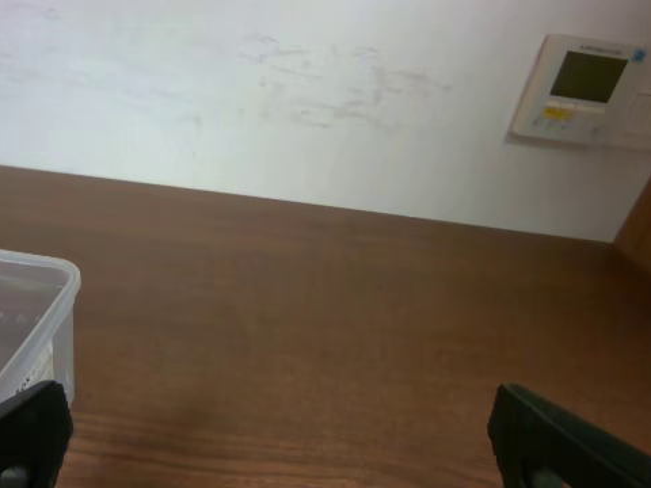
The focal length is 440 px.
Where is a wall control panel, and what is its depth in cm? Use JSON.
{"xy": [587, 90], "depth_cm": 55.5}
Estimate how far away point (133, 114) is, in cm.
57.2
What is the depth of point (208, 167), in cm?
60.7
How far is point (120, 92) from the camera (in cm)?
55.9
